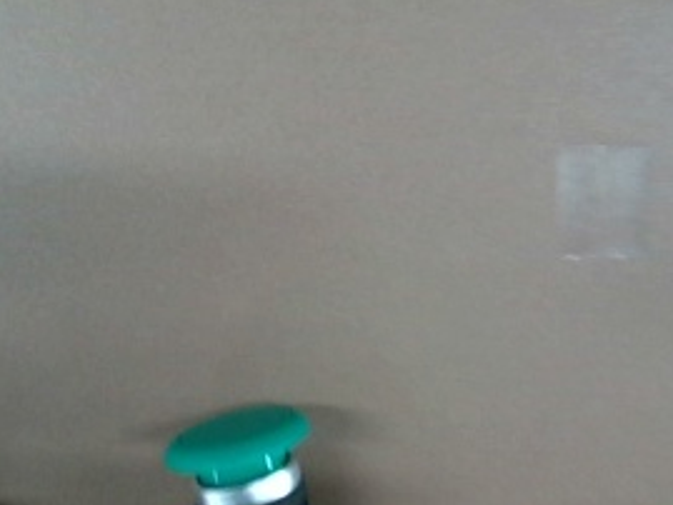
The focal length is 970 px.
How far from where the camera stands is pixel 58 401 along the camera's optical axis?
10.68 inches

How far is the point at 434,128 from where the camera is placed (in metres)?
0.259

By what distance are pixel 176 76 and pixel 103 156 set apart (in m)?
0.029

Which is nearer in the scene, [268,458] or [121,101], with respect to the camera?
[268,458]

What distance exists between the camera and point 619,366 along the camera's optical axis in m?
0.263

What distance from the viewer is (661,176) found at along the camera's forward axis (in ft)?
0.846

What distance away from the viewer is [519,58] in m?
0.256

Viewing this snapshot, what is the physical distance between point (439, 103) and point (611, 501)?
121 mm

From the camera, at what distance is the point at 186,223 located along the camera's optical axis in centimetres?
26.4

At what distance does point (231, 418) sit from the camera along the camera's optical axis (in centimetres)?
26.5

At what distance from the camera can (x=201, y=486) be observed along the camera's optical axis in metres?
0.244

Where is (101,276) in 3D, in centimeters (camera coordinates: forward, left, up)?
(26.7, 6.4, -0.7)

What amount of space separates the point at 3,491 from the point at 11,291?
58 mm

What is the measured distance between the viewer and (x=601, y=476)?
0.875 ft

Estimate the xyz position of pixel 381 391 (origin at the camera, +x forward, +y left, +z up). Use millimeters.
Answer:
(267, -13, -39)

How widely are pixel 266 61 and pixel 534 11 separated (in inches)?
2.76

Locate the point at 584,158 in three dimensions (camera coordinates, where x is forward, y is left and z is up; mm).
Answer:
(258, -66, 24)

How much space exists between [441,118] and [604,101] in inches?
1.68

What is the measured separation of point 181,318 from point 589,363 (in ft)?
0.370

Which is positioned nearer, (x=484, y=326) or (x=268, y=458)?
(x=268, y=458)

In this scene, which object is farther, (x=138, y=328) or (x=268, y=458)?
(x=138, y=328)
